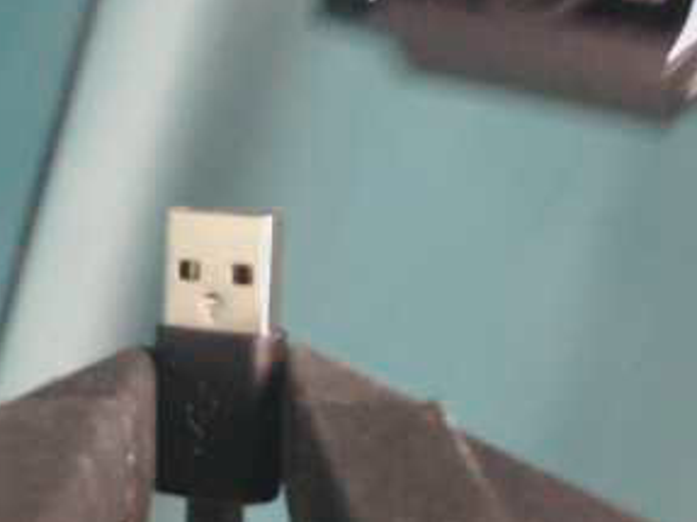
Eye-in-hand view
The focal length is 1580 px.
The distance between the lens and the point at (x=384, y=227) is 544 millimeters.
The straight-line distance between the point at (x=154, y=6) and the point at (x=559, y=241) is 156 millimeters.
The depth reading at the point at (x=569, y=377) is 530 millimeters.
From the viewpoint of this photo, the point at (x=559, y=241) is 537 millimeters away.
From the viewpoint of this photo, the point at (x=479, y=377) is 534 millimeters away.
